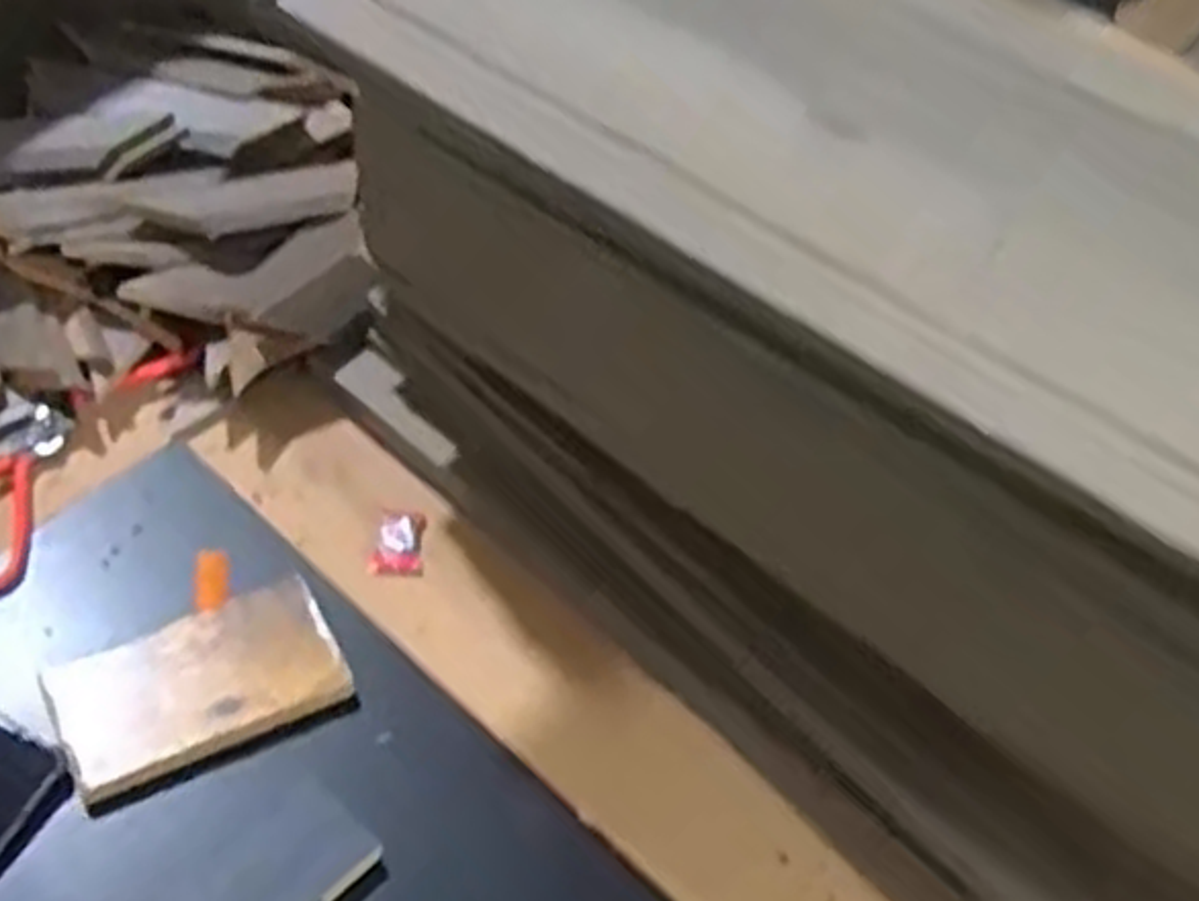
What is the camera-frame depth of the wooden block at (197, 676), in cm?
73.0
